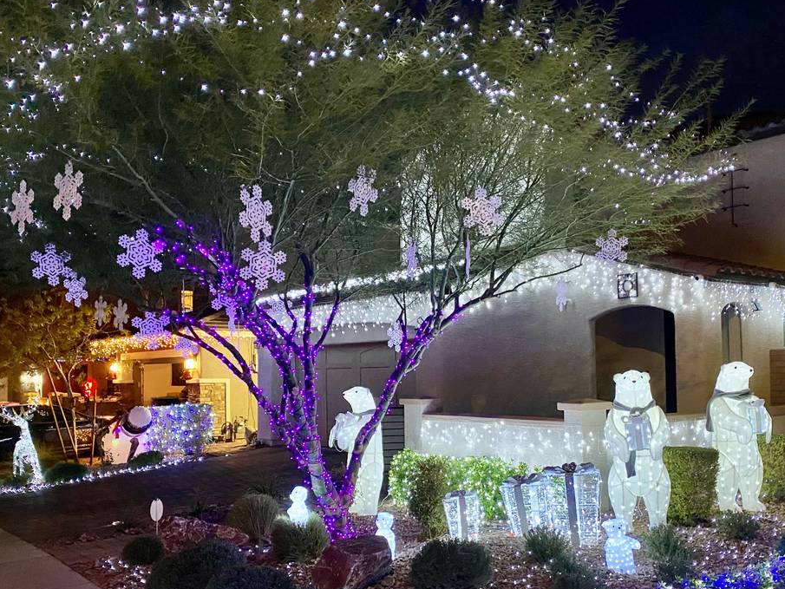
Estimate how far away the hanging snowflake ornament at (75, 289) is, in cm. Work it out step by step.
Endpoints: (72, 271), (78, 307)
Real span ~ 40.6 cm
Apparent span = sqrt((78 - 72)**2 + (307 - 271)**2) = 36 px
Focal length ~ 780 px
Distance = focal length * real span / apparent span = 780 * 40.6 / 36 = 879.7 cm
